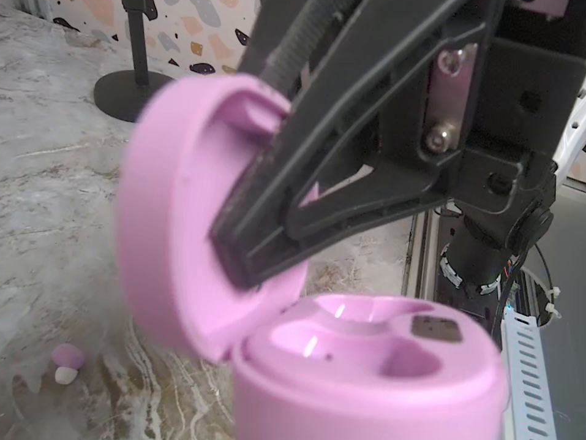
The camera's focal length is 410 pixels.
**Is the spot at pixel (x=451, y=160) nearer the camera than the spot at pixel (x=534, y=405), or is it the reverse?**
the spot at pixel (x=451, y=160)

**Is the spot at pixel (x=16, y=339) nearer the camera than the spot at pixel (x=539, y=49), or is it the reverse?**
the spot at pixel (x=539, y=49)

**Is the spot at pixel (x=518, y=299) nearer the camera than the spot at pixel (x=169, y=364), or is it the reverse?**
the spot at pixel (x=169, y=364)

